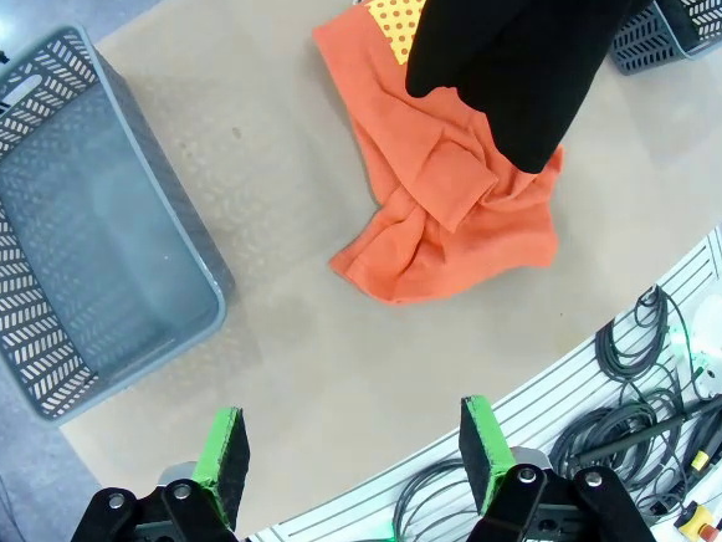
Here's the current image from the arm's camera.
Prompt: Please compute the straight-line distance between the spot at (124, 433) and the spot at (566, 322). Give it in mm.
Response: 544

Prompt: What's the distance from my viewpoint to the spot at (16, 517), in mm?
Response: 1252

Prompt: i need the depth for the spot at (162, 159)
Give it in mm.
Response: 394

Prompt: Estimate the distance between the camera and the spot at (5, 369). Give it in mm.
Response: 304

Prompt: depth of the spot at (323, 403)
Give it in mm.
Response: 477

